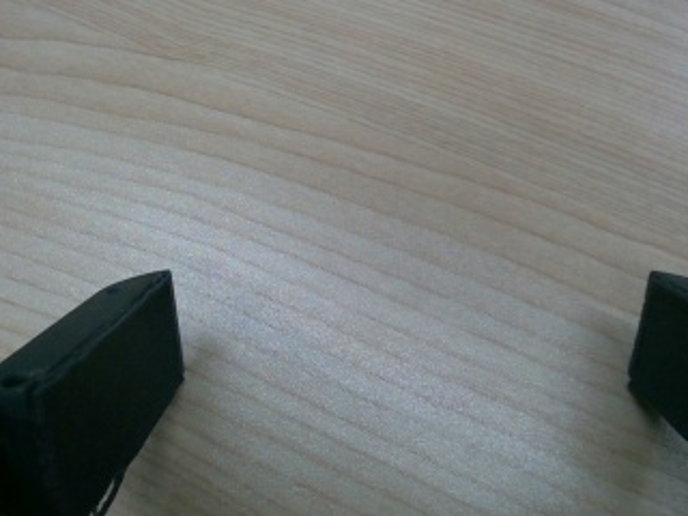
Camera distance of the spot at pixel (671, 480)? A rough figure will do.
About 9 cm
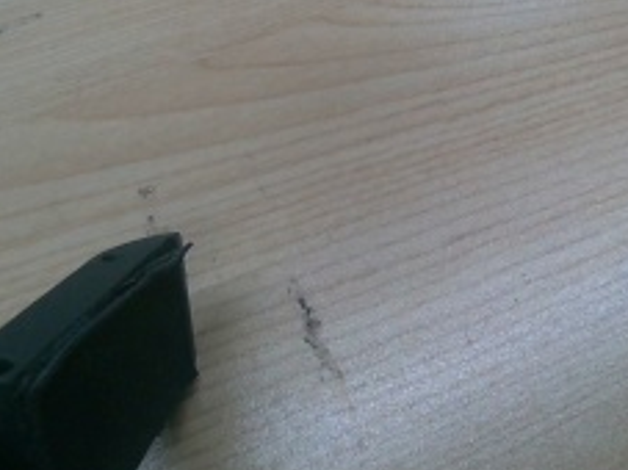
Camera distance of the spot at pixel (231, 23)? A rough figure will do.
About 13 cm
